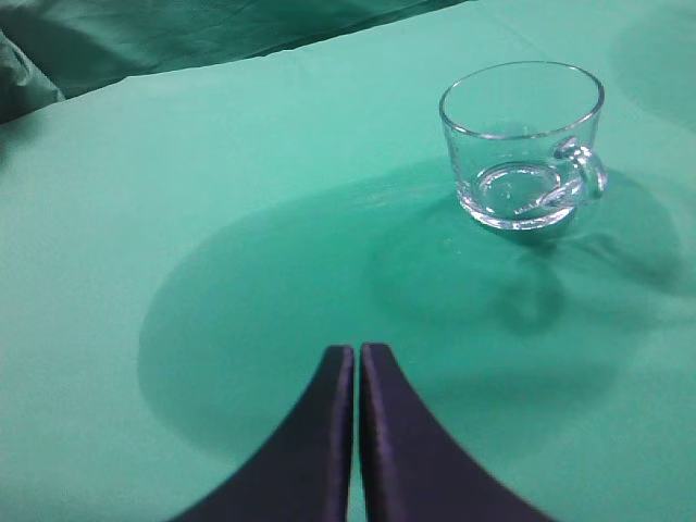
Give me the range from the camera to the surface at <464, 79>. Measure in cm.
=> 34.7 cm
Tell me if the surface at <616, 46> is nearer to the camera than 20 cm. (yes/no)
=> No
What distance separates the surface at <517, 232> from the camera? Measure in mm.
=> 334 mm
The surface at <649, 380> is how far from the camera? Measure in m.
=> 0.247 m
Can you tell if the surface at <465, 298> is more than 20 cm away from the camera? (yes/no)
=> Yes
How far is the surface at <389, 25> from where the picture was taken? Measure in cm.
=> 62.6 cm
